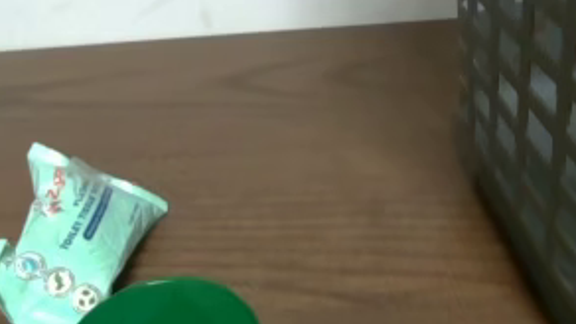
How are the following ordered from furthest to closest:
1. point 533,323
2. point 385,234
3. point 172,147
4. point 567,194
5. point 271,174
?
point 172,147 → point 271,174 → point 385,234 → point 533,323 → point 567,194

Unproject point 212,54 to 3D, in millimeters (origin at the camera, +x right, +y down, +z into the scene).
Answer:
(-70, -98, 583)

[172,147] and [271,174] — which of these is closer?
[271,174]

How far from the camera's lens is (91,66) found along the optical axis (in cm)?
57.8

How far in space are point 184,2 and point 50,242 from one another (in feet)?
1.144

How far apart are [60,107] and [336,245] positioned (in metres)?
0.279

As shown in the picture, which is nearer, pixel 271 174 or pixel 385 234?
pixel 385 234

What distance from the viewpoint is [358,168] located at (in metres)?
0.424

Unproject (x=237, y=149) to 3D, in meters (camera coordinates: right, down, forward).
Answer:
(-0.036, -0.009, 0.452)

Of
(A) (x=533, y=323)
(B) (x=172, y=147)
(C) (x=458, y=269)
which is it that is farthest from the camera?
(B) (x=172, y=147)

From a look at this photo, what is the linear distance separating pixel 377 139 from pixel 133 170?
171mm

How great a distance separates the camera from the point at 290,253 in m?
0.360

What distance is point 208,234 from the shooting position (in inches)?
14.89

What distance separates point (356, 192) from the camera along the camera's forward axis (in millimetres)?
404

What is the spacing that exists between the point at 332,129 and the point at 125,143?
0.151 m

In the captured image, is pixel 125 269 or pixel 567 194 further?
pixel 125 269

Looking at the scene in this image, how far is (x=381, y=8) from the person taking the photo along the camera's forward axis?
61.0 cm

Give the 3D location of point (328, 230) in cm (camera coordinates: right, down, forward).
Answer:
(2.3, 4.0, 37.5)

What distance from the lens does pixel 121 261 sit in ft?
1.088

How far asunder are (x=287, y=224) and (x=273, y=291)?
54 millimetres

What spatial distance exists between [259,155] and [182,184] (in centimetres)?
5.8

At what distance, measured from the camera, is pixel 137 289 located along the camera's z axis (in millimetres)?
226

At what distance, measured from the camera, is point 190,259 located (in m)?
0.359
